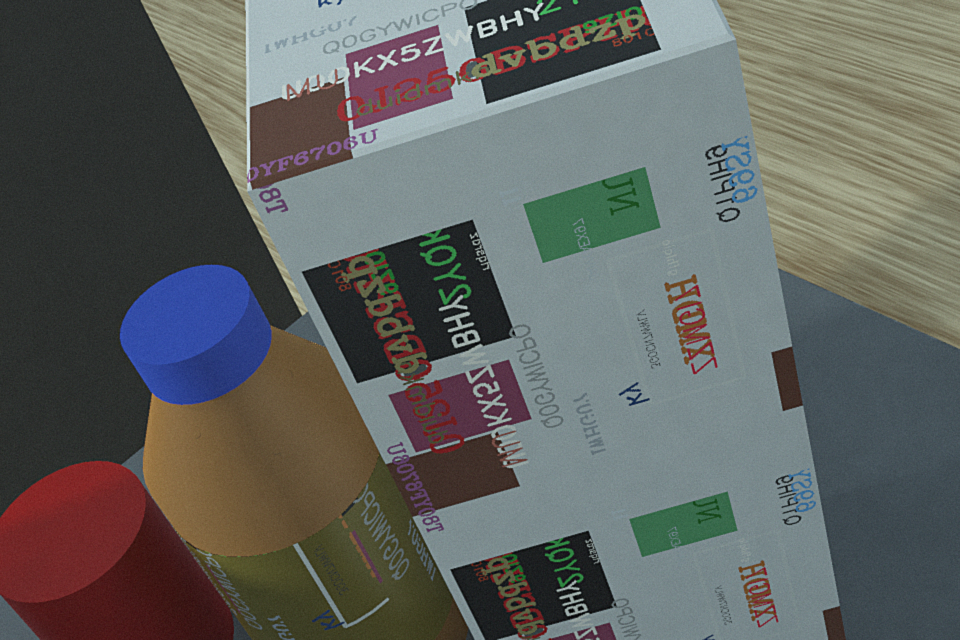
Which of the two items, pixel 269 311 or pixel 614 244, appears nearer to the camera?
pixel 614 244

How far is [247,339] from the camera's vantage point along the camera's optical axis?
0.998 ft

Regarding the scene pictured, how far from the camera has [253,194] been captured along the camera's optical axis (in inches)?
8.06

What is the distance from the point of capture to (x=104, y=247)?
2.653 feet

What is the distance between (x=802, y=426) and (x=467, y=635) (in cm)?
15.9

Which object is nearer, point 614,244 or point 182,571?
point 614,244

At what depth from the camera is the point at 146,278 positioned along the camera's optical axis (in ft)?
2.742

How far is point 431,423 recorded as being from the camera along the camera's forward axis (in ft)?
0.791

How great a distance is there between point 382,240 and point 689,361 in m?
0.059

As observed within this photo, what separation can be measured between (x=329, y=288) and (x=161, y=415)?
0.366 feet

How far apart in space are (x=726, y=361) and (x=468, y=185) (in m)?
0.060

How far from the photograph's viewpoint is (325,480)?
31.7 centimetres

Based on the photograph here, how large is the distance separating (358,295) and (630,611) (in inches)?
4.02

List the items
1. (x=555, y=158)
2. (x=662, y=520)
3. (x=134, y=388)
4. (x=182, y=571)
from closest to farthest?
(x=555, y=158) → (x=662, y=520) → (x=182, y=571) → (x=134, y=388)

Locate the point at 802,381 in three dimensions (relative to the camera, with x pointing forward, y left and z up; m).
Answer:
(0.414, -0.094, -0.018)

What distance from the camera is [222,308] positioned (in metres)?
0.306

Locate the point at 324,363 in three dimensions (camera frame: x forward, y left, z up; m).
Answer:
(0.328, 0.036, -0.010)

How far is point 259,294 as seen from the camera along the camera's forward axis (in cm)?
89.8

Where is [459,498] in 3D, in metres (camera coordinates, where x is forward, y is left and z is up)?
(0.255, 0.004, -0.032)

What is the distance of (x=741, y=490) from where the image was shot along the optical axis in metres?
0.263

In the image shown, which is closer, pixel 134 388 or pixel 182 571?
pixel 182 571

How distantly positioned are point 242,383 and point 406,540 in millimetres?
66

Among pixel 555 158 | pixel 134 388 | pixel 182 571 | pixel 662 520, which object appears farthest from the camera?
pixel 134 388
